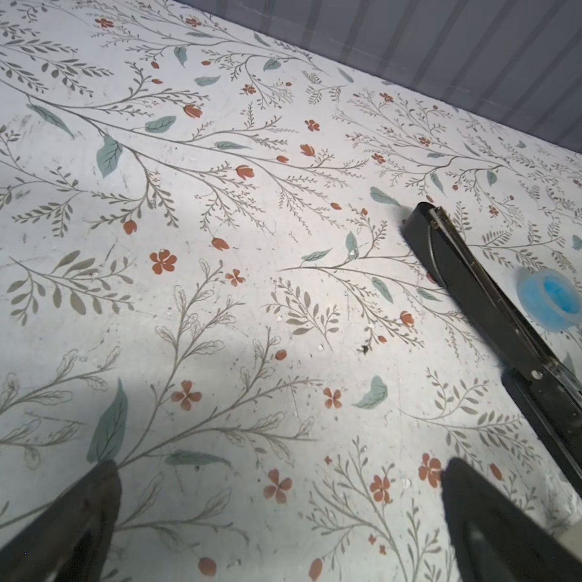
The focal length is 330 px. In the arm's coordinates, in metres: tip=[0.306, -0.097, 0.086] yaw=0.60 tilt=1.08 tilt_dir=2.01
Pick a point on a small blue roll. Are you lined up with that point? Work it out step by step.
Small blue roll: pixel (553, 301)
Where the gripper would land if lowered vertically: (232, 498)
Offset right in the image ≈ 0.256 m
Offset up in the image ≈ 0.132 m
Image right, in the arm's axes = (cos(yaw), sin(yaw)) = (cos(0.60), sin(0.60)) = (0.825, 0.565)
Image up, in the arm's axes = (-sin(yaw), cos(yaw)) = (-0.565, 0.825)
Move = offset right × image right + offset up × image up = 0.256 × (0.825, 0.565) + 0.132 × (-0.565, 0.825) = (0.137, 0.254) m
Target = tip + move = (0.306, -0.097) + (0.137, 0.254) = (0.443, 0.157) m
Length of the move = √(0.137² + 0.254²) = 0.289 m
Lined up (within 0.02 m)? 0.289 ≥ 0.02, so no
